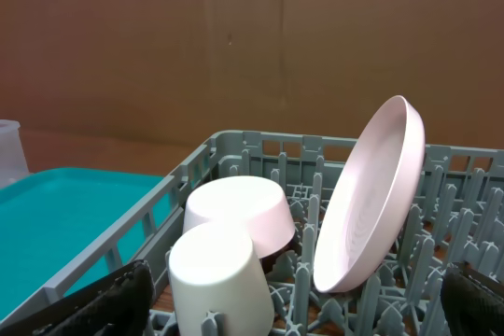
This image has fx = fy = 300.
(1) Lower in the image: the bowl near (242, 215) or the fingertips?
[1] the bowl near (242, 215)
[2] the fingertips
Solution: 2
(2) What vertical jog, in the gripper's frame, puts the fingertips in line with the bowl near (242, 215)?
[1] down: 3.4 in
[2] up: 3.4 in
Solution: 1
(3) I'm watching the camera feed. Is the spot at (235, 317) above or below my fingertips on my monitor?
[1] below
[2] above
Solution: 1
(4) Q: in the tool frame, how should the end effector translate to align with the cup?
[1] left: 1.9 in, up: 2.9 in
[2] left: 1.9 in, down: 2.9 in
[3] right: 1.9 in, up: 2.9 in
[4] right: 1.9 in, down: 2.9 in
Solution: 2
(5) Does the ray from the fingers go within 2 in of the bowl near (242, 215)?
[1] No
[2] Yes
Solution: 1
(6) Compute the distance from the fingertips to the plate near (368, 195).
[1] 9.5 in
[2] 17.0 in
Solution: 1
